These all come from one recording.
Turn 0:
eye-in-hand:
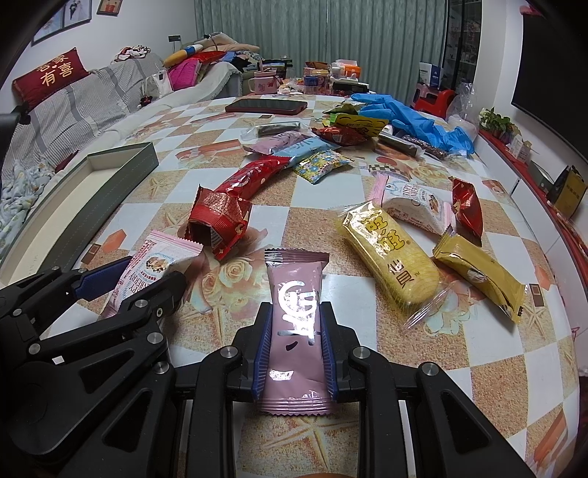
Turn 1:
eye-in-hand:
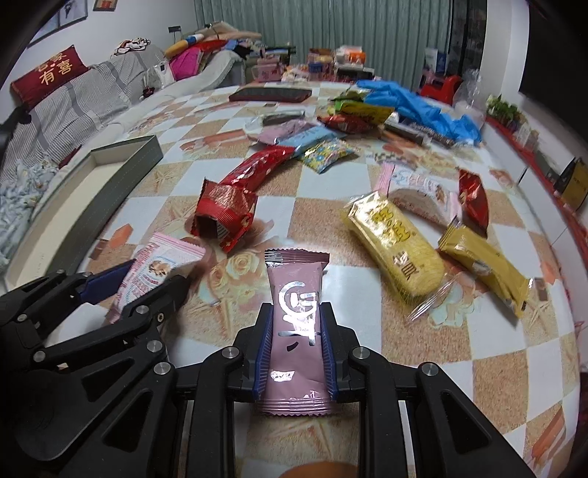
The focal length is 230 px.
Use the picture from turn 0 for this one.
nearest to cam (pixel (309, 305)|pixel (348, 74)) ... pixel (309, 305)
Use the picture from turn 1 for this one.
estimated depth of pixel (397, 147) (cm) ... 23.7
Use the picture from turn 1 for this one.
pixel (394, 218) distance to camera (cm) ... 14.1
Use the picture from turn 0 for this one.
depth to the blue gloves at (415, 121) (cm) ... 27.0
